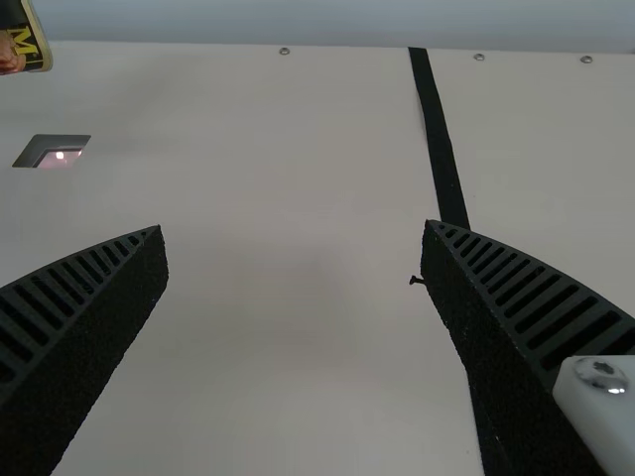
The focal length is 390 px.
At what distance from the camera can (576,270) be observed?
0.31 m

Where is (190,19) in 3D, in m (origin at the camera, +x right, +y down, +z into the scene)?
(-0.179, -0.306, 0.541)

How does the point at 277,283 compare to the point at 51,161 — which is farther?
the point at 51,161

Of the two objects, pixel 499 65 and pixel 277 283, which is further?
pixel 499 65

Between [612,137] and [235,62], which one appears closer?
[612,137]

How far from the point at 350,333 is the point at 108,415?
16.7cm

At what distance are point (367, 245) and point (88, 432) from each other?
23.3 cm

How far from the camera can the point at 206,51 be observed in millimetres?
512

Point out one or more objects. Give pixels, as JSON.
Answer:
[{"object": "dark-framed glassy scanner window", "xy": [60, 158]}]

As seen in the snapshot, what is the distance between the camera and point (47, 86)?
462 mm

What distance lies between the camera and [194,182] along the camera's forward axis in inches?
14.44

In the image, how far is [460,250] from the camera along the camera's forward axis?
3.95 inches

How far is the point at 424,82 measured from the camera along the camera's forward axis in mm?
462

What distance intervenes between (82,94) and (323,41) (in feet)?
1.06

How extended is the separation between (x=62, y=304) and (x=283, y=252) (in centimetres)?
24.0

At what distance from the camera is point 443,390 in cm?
25.7

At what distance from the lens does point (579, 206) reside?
0.35 metres

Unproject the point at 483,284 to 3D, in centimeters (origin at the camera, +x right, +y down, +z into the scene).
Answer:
(3.8, 1.1, 9.0)
